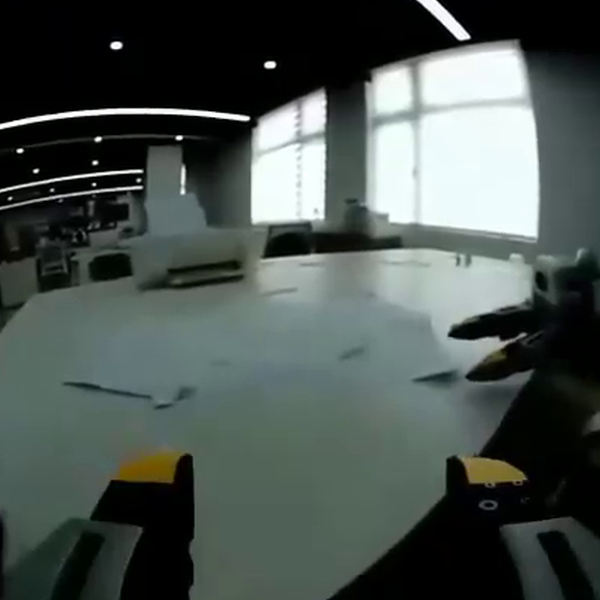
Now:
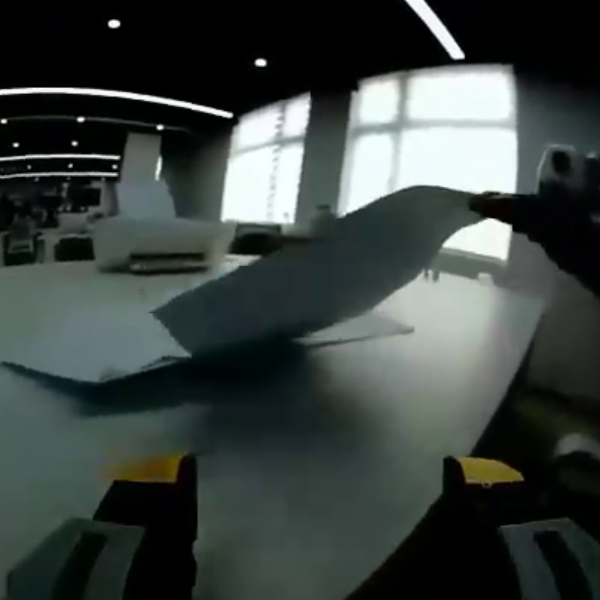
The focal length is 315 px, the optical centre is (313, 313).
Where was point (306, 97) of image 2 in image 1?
[321, 93]
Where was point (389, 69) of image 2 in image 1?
[399, 56]
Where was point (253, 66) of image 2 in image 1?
[262, 69]
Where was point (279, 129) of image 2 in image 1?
[298, 128]
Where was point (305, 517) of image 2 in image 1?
[338, 498]
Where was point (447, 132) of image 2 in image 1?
[464, 115]
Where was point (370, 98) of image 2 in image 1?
[384, 88]
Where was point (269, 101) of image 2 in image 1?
[285, 101]
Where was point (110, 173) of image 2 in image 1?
[135, 186]
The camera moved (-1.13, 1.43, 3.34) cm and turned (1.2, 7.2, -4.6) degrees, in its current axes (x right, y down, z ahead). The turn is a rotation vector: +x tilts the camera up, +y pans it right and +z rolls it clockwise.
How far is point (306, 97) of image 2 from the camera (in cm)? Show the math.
Same point in image 1: (321, 93)
Lens distortion: too large to triangulate
Depth: about 321.2 cm
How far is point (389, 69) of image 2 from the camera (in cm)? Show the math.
Same point in image 1: (399, 56)
Lens distortion: too large to triangulate
Depth: about 239.7 cm
